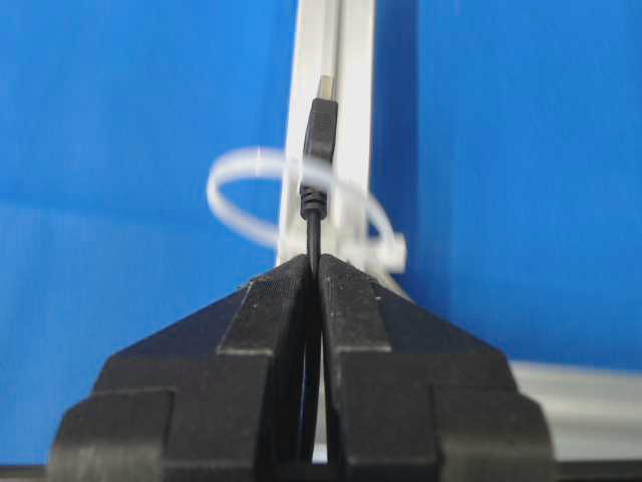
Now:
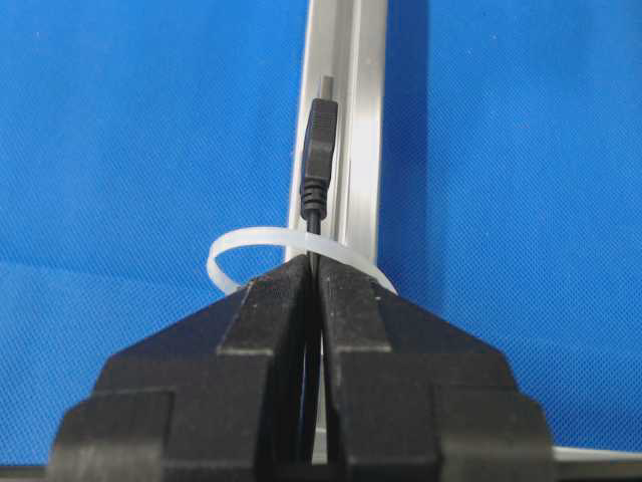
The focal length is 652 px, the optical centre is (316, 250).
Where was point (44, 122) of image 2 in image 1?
[47, 67]
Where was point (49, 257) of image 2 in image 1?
[49, 192]
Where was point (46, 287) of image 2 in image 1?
[45, 219]
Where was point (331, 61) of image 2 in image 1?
[325, 13]
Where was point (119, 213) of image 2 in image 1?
[118, 153]
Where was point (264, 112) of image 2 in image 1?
[259, 64]
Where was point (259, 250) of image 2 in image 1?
[251, 191]
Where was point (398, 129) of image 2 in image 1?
[388, 83]
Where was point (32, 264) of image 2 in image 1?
[32, 198]
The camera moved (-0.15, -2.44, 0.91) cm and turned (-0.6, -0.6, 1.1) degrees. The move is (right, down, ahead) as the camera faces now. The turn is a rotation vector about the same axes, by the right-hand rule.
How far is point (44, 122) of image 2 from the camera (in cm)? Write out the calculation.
Same point in image 1: (47, 67)
Lens distortion: small
Without the rotation = (47, 67) rotated by (0.6, 0.6, -1.1) degrees = (51, 66)
Disparity in y = 66 − 122 = -56 px
Pixels from centre = 66 − 250 = -184 px
Depth = (focal length × move down − pixels from centre × move ahead) ÷ disparity = (652 × (-2.44) − (-184) × 0.91) ÷ (-56) = (-1590.88 − (-167.44)) ÷ (-56) = -1423.44 ÷ (-56) = 25.4 cm
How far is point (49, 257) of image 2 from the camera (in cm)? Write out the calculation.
Same point in image 1: (49, 192)
Lens distortion: small
Without the rotation = (49, 192) rotated by (0.6, 0.6, -1.1) degrees = (56, 190)
Disparity in y = 190 − 257 = -67 px
Pixels from centre = 190 − 250 = -60 px
Depth = (focal length × move down − pixels from centre × move ahead) ÷ disparity = (652 × (-2.44) − (-60) × 0.91) ÷ (-67) = (-1590.88 − (-54.6)) ÷ (-67) = -1536.28 ÷ (-67) = 22.9 cm
